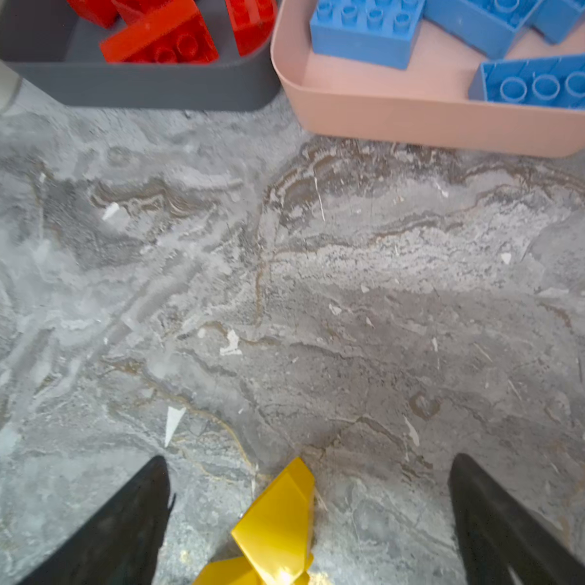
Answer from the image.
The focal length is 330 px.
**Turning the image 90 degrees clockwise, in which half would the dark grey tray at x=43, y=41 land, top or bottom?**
top

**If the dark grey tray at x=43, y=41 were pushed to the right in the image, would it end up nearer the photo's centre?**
yes

